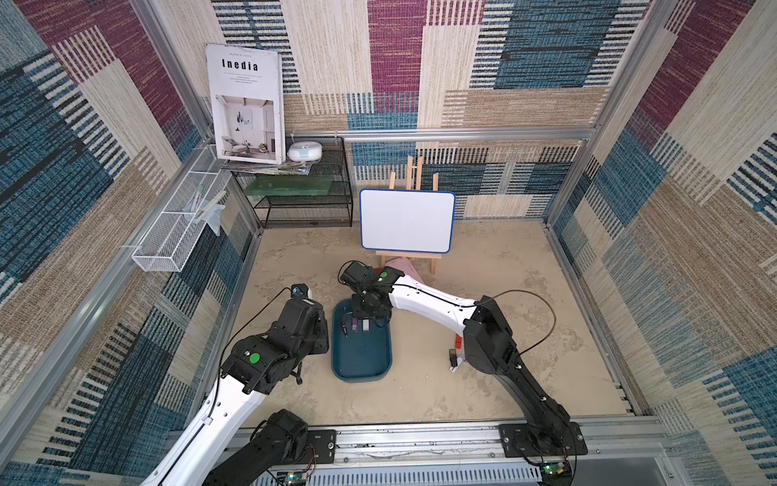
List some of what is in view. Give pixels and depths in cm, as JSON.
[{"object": "aluminium front rail", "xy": [398, 456], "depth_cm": 74.0}, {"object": "white board blue frame", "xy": [429, 227], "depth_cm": 97.5}]
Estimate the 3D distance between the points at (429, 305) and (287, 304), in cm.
26.8
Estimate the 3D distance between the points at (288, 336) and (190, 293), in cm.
52.8
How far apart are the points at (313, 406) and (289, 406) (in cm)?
6.2
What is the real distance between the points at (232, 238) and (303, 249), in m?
0.248
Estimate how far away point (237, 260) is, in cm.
113.6
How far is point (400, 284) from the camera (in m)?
0.659
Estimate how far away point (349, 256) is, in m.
1.136
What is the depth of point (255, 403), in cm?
45.5
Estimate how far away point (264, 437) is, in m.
0.611
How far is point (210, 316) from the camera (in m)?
0.952
